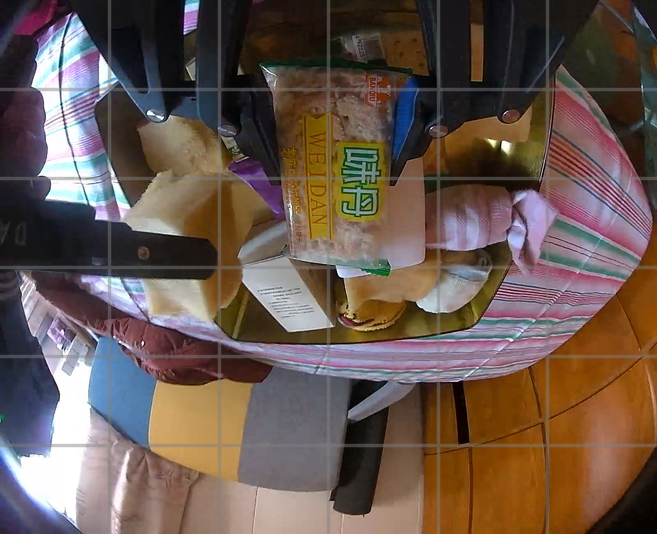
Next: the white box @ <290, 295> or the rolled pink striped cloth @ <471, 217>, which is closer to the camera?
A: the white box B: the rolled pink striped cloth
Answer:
B
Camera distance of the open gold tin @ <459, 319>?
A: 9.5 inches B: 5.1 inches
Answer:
A
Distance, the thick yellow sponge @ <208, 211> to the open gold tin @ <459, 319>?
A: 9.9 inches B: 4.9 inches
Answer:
A
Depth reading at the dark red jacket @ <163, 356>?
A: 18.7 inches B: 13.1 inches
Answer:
B
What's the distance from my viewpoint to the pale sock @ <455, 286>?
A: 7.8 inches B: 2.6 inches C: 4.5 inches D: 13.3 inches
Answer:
A
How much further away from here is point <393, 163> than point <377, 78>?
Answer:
0.8 inches
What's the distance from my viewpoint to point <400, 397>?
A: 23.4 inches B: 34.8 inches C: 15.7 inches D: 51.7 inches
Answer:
A
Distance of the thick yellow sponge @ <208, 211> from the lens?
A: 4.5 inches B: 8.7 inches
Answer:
A
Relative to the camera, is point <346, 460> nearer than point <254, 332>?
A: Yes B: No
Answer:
B
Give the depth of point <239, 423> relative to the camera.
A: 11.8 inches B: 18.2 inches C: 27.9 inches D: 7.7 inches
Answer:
C
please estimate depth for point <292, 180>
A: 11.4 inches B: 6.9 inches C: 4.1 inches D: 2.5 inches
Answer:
C
